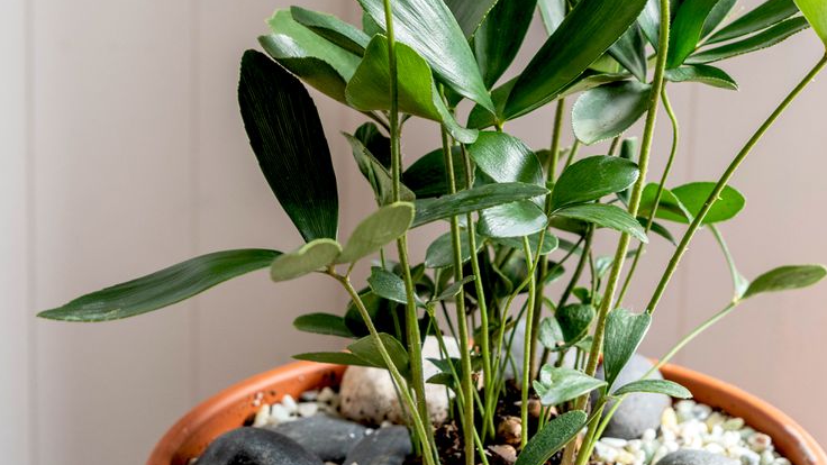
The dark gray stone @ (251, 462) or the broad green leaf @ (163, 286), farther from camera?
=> Looks like the dark gray stone.
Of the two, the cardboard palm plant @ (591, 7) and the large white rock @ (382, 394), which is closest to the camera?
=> The nearer one is the cardboard palm plant.
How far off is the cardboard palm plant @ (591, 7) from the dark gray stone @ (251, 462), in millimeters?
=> About 247 mm apart.
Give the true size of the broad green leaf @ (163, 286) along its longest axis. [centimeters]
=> About 8.1 cm, I think.
